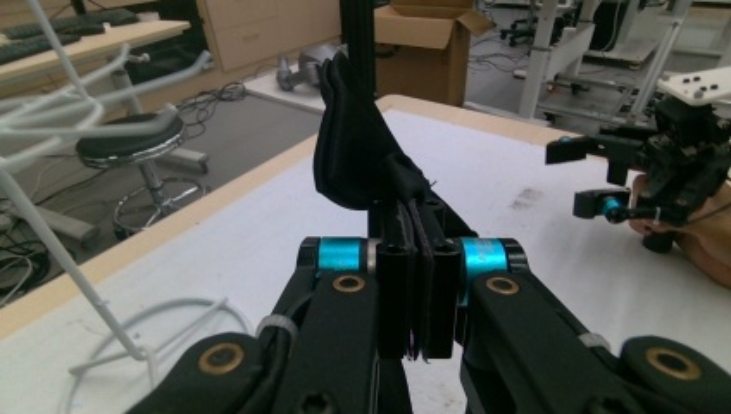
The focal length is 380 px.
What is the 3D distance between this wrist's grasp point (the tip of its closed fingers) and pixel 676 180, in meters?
0.300

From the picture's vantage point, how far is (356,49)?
142.4cm

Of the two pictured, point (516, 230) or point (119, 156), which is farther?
point (119, 156)

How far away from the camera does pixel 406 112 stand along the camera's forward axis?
2.168ft

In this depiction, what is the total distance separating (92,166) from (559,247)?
1.239 metres

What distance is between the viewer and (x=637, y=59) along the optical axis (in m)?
2.658

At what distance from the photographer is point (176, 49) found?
7.996 feet

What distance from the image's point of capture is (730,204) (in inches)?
11.42

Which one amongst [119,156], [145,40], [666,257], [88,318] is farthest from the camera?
[145,40]

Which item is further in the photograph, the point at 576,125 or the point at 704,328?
the point at 576,125

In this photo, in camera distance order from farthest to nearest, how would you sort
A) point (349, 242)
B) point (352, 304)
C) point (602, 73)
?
point (602, 73) > point (349, 242) > point (352, 304)

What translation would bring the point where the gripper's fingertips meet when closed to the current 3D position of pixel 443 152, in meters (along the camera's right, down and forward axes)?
(0.104, -0.086, 0.429)

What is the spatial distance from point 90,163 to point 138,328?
100.5cm

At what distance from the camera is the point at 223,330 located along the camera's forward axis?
316 mm

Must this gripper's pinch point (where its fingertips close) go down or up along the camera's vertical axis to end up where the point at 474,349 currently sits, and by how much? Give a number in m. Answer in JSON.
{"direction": "down", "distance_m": 0.021}

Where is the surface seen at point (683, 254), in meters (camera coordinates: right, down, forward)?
(0.312, 0.046, 0.364)

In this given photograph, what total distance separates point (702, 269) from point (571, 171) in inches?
7.24

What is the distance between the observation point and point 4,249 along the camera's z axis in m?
1.374

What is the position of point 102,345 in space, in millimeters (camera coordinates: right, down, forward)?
(-217, 114, 306)

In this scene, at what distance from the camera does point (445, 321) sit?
83 mm

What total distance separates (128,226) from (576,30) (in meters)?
2.560

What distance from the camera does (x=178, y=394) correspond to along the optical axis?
0.160 feet

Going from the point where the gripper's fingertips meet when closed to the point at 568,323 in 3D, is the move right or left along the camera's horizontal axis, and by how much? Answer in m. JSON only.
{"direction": "right", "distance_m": 0.025}

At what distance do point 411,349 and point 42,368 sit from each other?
352 mm

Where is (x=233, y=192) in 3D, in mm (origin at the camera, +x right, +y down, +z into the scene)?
(-181, -20, 512)

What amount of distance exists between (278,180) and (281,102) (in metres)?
2.076
